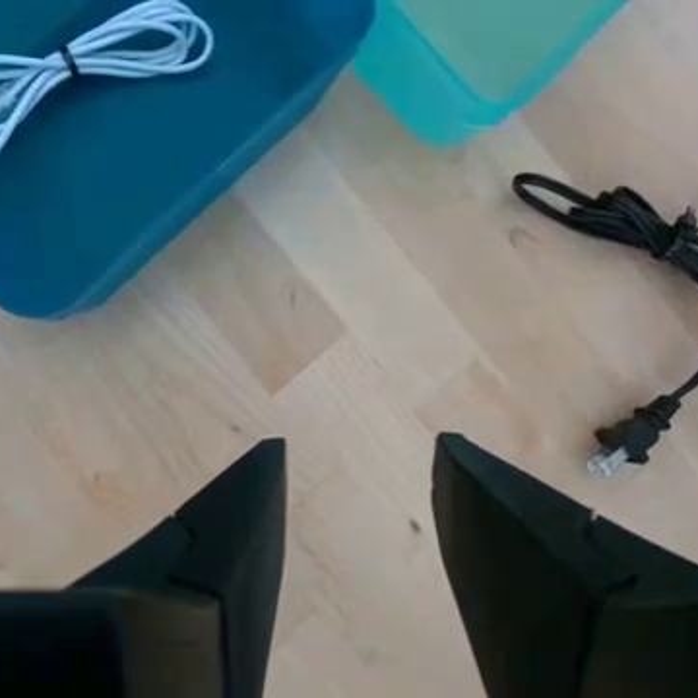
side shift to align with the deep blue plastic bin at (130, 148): Left: 3 inches
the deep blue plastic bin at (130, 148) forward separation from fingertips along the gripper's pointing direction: 8 inches
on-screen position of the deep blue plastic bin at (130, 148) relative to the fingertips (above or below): Above
